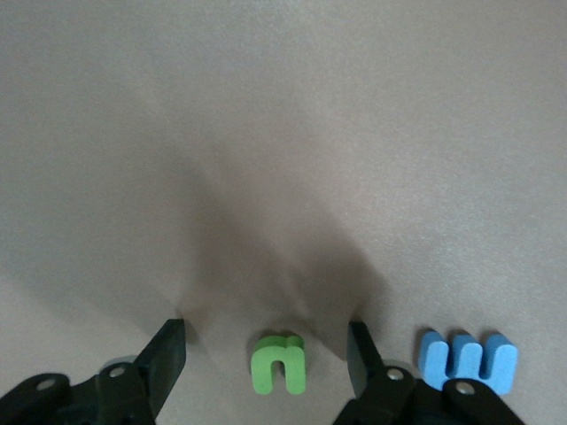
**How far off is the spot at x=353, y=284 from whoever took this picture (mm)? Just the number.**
142

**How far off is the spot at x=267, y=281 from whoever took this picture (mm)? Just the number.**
143

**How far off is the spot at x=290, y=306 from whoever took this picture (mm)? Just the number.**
145

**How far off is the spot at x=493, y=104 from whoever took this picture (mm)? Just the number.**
123

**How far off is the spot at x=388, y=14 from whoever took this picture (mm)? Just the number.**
118

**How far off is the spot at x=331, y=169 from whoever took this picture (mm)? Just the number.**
131

